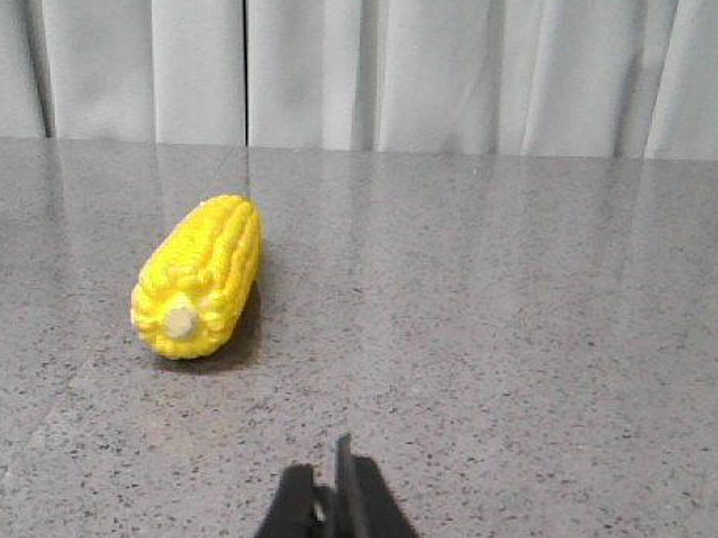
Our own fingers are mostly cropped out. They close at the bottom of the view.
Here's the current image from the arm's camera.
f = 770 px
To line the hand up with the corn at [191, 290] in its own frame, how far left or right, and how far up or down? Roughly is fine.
6cm left, 4cm down.
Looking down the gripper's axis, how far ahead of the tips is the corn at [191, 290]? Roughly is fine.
Approximately 21cm.
